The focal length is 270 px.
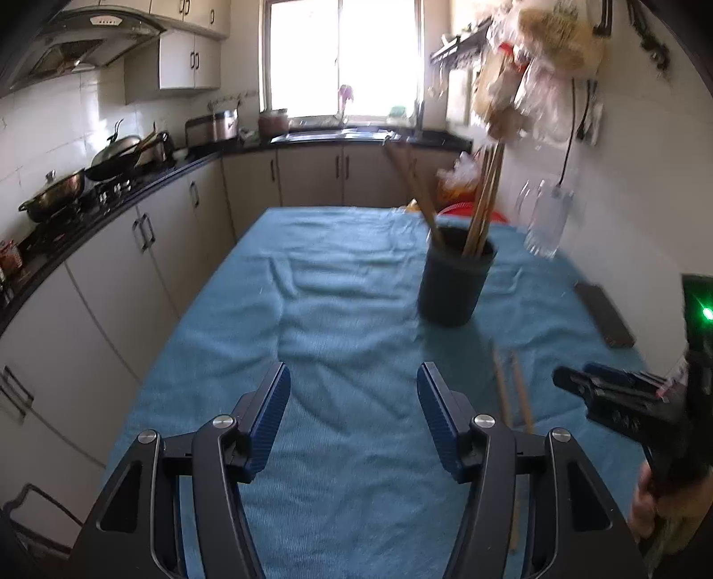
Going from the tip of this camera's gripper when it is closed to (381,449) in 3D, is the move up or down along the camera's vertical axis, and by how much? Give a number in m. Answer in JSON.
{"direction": "down", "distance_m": 0.094}

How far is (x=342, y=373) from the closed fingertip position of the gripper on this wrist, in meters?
0.143

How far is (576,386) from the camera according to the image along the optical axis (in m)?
0.148

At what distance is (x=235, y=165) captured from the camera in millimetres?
1369

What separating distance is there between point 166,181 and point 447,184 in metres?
1.310

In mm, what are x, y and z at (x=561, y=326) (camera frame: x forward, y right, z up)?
(318, 305, -44)

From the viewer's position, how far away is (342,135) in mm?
1400

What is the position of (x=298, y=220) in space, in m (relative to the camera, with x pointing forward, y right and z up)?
(0.556, -0.118, 0.161)

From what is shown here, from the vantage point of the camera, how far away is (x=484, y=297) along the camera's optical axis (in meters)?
0.369

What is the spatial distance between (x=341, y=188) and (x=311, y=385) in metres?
1.393

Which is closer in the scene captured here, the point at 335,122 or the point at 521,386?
the point at 521,386

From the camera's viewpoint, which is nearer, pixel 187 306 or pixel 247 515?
pixel 247 515

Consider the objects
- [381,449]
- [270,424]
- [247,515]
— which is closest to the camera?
[270,424]

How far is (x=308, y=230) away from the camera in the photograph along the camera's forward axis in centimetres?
51.9

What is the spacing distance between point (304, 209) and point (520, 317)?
497mm

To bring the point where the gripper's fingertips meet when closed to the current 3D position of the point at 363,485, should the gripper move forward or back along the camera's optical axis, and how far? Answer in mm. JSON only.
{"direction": "forward", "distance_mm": 48}

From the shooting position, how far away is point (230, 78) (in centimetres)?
139.6

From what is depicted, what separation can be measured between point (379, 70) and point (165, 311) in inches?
80.01

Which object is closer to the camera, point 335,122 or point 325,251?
point 325,251

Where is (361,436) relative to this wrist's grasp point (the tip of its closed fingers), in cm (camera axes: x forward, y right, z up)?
(8.4, 0.6, -8.5)

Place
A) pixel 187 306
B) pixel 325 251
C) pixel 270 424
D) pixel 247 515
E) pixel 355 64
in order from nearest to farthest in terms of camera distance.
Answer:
pixel 270 424 < pixel 247 515 < pixel 325 251 < pixel 187 306 < pixel 355 64

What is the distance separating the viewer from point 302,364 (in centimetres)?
27.4

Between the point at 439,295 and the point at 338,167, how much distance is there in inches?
51.43

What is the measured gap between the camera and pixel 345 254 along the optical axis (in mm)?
448

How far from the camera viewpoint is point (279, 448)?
0.200 metres

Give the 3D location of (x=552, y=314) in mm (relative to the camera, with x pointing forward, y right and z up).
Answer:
(340, 302, -27)

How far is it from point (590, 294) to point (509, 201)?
706mm
